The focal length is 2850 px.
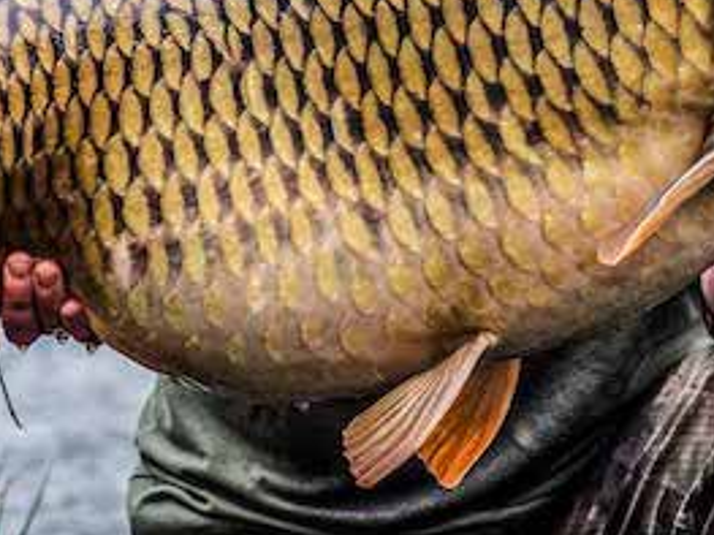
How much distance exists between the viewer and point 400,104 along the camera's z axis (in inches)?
74.1

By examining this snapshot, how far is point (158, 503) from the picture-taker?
2582 mm

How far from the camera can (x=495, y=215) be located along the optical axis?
1.89 m

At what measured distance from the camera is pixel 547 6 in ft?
6.13

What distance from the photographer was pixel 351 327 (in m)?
1.94

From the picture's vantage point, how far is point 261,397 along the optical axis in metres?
2.07

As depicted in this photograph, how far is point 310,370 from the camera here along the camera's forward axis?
1985 millimetres

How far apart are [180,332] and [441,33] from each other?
286 mm

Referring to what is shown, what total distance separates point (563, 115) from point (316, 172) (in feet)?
0.55

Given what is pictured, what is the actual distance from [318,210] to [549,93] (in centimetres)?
17

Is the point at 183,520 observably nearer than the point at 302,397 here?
No

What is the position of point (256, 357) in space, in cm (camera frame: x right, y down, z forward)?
(-7, 6, 198)

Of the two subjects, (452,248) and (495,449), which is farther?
(495,449)

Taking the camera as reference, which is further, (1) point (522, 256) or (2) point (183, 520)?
(2) point (183, 520)

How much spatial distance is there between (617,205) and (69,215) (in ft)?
1.26

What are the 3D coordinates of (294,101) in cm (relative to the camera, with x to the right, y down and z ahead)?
(-4, -11, 189)

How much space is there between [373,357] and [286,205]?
0.44ft

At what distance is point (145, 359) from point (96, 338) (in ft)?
0.18

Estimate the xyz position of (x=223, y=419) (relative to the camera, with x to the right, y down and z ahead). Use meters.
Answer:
(-0.12, 0.14, 2.54)

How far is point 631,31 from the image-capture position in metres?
1.86

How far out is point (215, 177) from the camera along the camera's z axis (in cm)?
192
